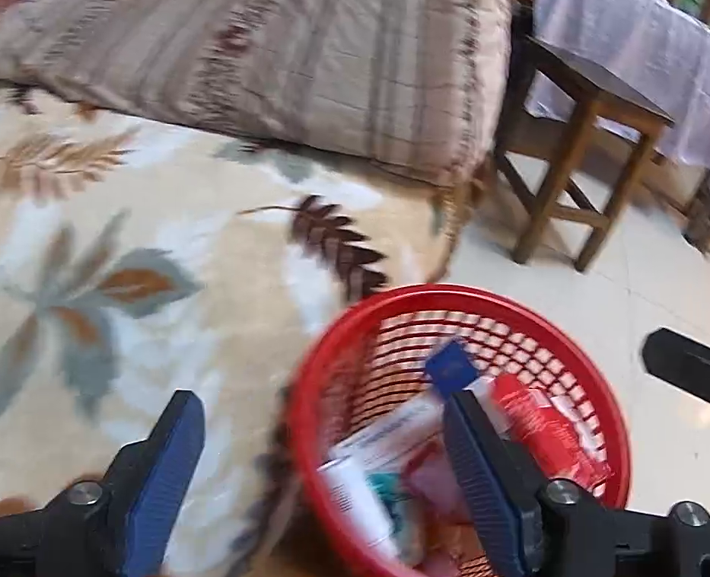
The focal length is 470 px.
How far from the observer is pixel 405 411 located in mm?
345

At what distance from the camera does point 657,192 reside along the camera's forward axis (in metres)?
1.753

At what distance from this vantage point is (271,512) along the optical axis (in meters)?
0.238

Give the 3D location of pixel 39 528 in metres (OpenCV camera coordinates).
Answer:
(-0.056, 0.044, 0.063)

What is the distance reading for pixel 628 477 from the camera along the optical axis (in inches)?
8.94

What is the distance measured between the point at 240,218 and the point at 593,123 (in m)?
0.833

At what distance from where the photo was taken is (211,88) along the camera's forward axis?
422mm

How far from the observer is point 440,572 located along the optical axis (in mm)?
297

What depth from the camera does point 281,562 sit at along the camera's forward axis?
0.312 metres

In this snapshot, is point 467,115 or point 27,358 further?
point 467,115

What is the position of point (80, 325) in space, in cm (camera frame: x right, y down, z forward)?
(-16.1, 2.3, 24.2)

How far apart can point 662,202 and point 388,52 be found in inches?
73.49

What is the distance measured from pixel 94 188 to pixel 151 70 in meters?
0.189

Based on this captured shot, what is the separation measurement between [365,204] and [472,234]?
0.805 meters

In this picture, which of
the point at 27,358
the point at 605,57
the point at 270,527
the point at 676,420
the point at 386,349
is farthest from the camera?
the point at 605,57

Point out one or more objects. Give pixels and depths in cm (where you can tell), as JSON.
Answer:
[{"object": "light cloth", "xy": [670, 52], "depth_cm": 114.7}, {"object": "striped cushion", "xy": [268, 46], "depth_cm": 41.8}, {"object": "white box", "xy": [396, 441], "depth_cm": 32.8}, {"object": "blue card", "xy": [449, 365], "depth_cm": 30.0}, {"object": "wooden stool", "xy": [579, 145], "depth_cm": 89.0}, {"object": "red mesh basket", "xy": [381, 365]}]

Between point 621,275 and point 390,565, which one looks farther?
point 621,275

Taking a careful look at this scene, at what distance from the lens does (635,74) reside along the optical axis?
125.9cm
